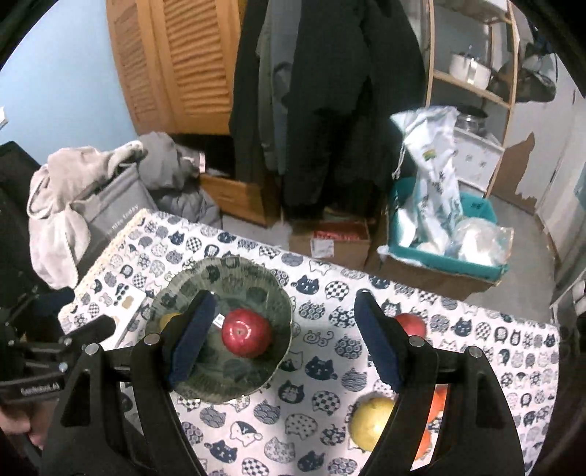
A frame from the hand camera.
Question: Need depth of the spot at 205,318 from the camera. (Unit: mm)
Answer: Roughly 96 mm.

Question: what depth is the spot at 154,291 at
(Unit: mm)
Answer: About 404 mm from the camera.

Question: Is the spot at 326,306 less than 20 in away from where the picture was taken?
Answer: Yep.

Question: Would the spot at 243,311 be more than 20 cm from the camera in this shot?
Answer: Yep.

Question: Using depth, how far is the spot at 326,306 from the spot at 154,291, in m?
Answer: It comes to 0.339 m.

